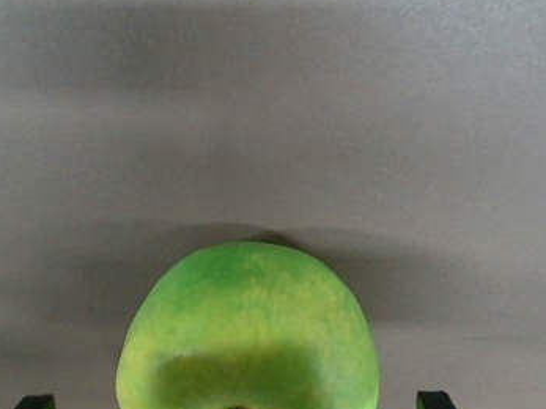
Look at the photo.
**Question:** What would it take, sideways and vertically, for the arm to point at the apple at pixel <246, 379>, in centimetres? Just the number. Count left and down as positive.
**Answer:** (-0.2, -0.6)

